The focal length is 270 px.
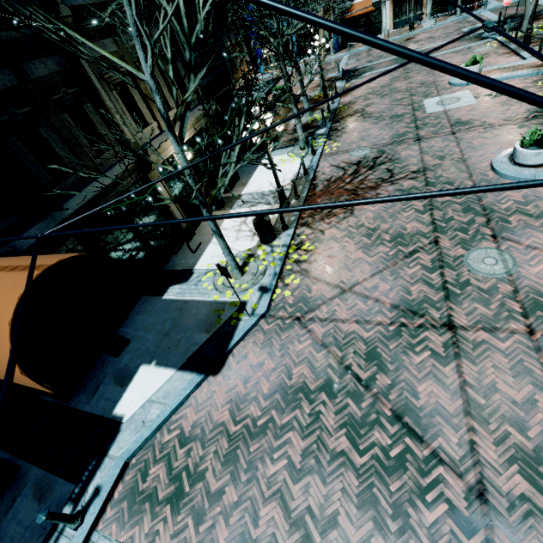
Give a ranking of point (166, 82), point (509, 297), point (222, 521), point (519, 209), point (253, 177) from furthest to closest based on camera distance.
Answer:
point (253, 177)
point (166, 82)
point (519, 209)
point (509, 297)
point (222, 521)

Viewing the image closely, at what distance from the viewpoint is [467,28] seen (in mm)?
22716

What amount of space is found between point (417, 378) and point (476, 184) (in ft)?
23.2

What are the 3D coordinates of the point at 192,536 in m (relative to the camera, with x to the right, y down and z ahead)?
(-1.35, 4.50, 4.68)

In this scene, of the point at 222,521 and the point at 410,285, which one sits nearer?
the point at 222,521

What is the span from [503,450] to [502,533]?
106 centimetres

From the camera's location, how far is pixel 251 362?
671 cm

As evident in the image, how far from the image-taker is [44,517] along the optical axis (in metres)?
4.66

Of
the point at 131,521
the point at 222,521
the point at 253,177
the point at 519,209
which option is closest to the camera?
the point at 222,521

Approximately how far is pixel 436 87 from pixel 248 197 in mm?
13062

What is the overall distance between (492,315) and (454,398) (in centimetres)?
208

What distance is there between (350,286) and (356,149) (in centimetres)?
869

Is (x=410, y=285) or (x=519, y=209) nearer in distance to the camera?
(x=410, y=285)

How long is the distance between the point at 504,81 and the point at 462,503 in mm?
18237

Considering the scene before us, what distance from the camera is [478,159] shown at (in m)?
9.70

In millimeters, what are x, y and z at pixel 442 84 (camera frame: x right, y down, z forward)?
(9811, -10689, 15687)

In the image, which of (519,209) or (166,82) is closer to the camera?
(519,209)

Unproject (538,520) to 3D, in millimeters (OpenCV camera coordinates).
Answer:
(3583, 3344, 3691)

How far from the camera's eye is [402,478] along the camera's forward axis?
4.39m

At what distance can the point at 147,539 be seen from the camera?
483cm

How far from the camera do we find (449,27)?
24867mm

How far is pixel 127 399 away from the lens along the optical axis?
22.4ft

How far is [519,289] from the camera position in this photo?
597 cm
